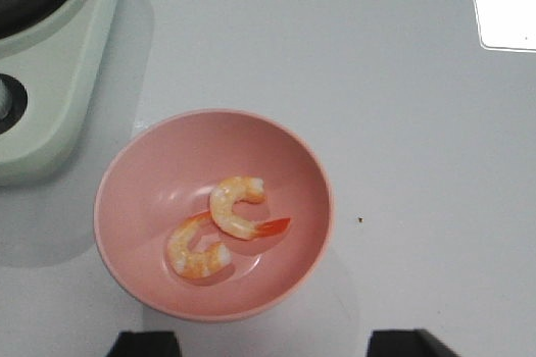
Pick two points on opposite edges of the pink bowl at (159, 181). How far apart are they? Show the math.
Real size ≈ 13.3 cm
Opposite edges: (94, 216), (331, 216)
Size in the image = 331 − 94 = 237 px
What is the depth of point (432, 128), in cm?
38.0
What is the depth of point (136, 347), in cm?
10.3
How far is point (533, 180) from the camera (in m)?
0.361
